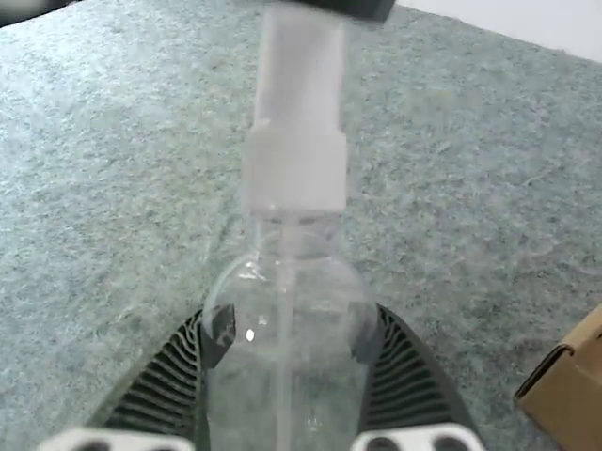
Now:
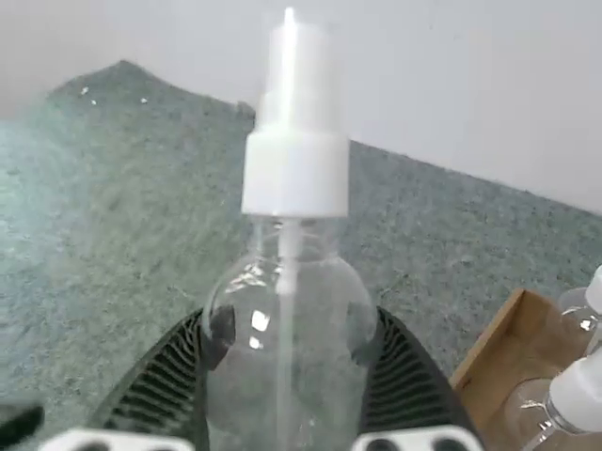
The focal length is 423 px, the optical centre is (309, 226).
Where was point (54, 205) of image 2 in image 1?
[153, 59]
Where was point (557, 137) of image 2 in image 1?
out of view
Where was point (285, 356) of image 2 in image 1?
moved
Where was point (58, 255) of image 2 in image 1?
[152, 101]
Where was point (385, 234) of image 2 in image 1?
[534, 124]
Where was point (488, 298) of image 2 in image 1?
out of view
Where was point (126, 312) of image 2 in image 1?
[218, 158]
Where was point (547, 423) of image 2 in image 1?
out of view
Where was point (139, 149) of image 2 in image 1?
[246, 22]
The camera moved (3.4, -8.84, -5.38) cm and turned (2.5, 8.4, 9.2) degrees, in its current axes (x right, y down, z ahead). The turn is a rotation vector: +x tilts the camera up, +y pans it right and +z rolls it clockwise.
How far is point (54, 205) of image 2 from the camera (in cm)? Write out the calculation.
Same point in image 1: (153, 59)
Lens distortion: small
Without the rotation = (153, 59) rotated by (-2.5, -8.4, -9.2) degrees = (56, 102)
Parallax in y = 102 - 205 = -103 px
Pixels from centre = 102 - 226 = -124 px
Depth = (focal length * move down - pixels from centre * move ahead) / parallax = (423 * (-8.84) - (-124) * (-5.38)) / (-103) = (-3739.32 - 667.12) / (-103) = -4406.44 / (-103) = 42.8 cm
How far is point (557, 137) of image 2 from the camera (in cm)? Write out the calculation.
Same point in image 1: out of view, so can't triangulate
Depth by eye ~ 37.1 cm
